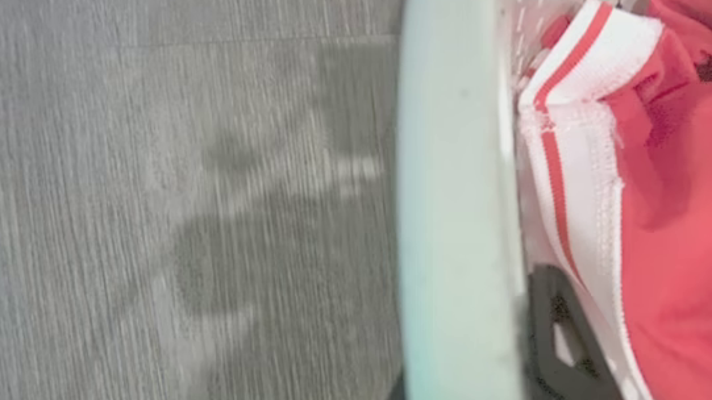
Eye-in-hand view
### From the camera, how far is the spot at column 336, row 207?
0.327 meters.

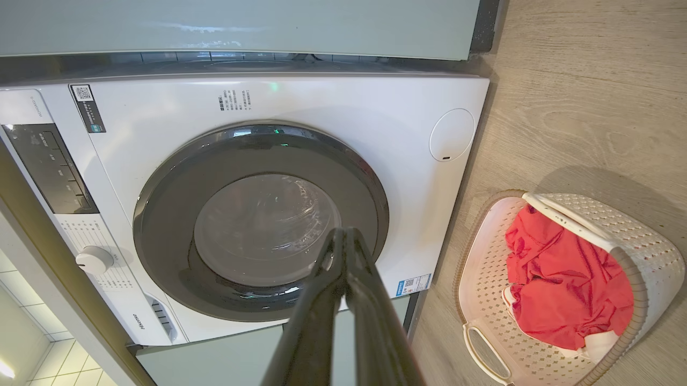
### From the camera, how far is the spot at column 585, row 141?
0.394 meters.

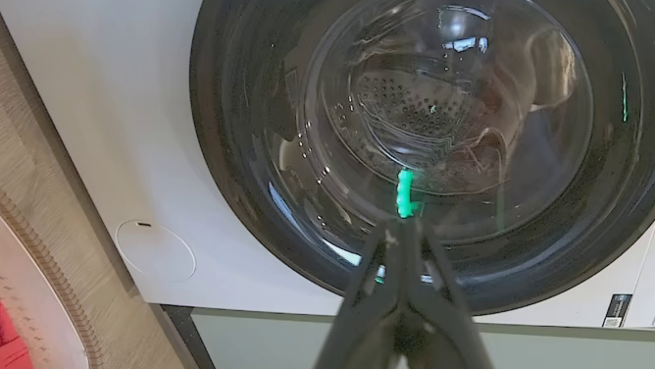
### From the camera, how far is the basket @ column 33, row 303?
0.479 meters.

